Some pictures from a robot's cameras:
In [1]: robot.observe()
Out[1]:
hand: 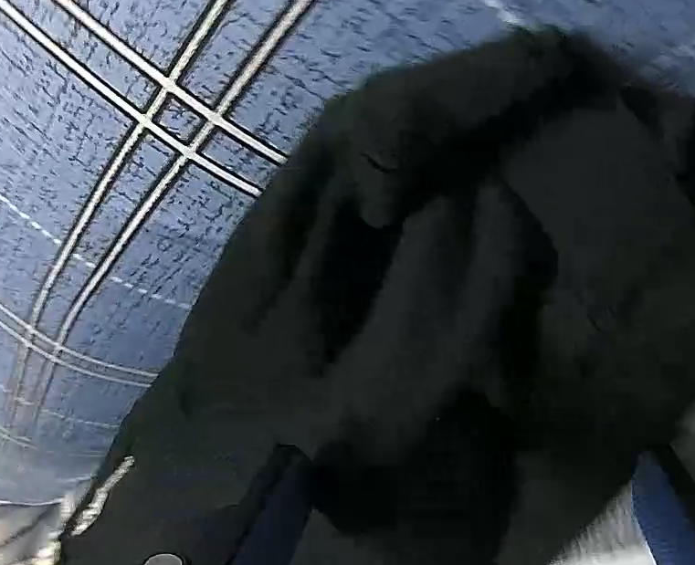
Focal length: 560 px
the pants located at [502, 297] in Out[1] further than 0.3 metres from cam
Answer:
No.
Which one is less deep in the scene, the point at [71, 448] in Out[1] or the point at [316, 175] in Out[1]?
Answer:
The point at [316, 175] in Out[1].
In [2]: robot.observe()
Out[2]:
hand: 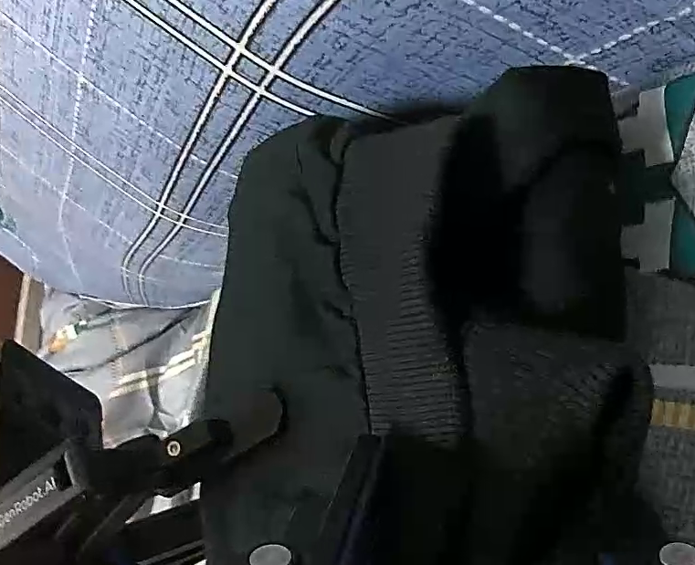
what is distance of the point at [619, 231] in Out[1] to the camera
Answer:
Around 0.111 metres.
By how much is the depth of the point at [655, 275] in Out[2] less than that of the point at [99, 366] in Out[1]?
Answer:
0.112 metres.
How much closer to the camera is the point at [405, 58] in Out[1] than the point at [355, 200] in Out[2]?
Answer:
0.027 metres.
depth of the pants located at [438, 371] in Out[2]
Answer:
Around 0.116 metres.
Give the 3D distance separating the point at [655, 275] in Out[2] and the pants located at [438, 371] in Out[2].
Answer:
Around 0.071 metres.
